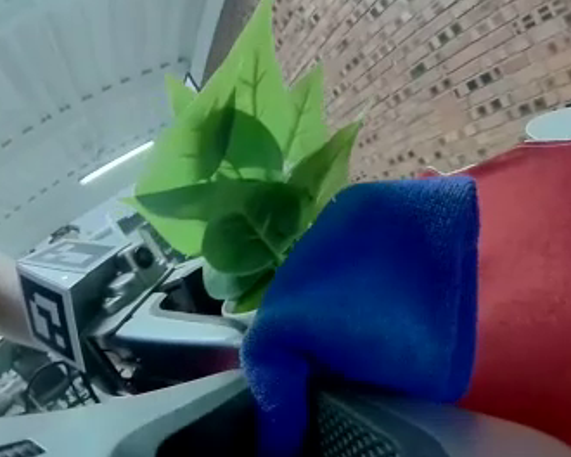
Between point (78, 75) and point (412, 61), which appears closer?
point (412, 61)

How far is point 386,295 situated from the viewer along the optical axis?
8.7cm

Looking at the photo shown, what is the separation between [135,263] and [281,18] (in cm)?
210.9

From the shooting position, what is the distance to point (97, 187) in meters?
4.216

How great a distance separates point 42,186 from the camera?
11.001ft

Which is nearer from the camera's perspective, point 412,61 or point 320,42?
point 412,61

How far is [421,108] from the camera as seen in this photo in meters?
1.269

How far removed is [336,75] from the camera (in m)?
1.576

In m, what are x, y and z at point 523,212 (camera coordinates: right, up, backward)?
(0.259, 0.020, -0.227)

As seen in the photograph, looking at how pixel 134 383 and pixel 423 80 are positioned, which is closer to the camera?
pixel 134 383

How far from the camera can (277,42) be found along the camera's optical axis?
177.4 cm

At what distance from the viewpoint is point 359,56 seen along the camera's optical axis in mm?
1373

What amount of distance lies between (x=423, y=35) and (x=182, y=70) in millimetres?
3229

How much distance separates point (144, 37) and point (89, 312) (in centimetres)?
339.6

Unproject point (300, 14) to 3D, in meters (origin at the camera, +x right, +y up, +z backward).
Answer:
(0.099, 1.437, -1.485)

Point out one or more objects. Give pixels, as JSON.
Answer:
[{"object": "folded blue cloth", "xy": [365, 296]}, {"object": "plant", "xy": [248, 168]}]

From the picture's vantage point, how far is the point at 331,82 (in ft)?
5.373

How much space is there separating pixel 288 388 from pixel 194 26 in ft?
12.187
